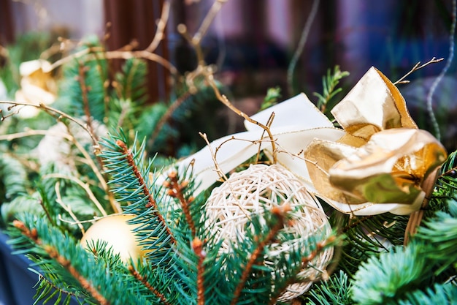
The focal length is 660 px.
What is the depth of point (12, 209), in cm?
70.5
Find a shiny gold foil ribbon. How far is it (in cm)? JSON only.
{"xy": [374, 152], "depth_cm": 44.1}
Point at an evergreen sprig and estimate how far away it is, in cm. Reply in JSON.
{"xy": [139, 193], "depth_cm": 50.0}
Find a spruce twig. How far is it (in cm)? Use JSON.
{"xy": [143, 185], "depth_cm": 49.7}
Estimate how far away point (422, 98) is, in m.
0.718
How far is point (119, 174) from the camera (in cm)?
49.2
